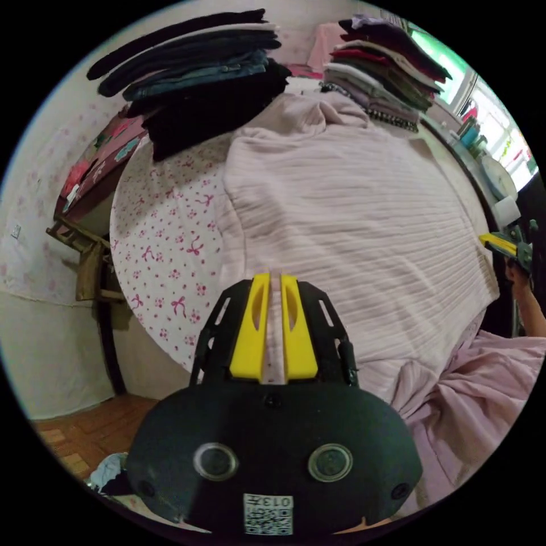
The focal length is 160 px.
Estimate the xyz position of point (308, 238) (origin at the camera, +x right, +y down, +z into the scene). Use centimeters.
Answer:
(5.0, -5.8, 22.7)

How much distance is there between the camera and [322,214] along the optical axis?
0.23 metres

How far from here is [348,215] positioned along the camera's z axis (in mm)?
229

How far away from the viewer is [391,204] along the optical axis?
9.09 inches

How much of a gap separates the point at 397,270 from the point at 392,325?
86mm

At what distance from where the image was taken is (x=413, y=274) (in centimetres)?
20.5

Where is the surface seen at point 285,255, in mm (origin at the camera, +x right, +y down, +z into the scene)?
(15, -32, 224)

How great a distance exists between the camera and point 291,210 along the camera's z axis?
0.775 feet

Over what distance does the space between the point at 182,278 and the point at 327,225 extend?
0.24m

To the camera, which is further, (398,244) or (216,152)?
(216,152)

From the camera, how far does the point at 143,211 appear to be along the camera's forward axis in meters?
0.26

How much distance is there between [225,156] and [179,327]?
34.8cm

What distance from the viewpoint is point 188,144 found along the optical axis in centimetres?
28.6

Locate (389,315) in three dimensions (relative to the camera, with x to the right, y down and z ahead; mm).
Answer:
(168, 54, 193)

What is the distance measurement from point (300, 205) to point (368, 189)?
0.14 metres

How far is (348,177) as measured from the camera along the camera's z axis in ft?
0.81

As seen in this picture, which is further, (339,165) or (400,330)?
(339,165)

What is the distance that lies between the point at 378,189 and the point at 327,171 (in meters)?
0.10

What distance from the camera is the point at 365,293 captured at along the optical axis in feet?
0.66

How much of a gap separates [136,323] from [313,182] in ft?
1.34
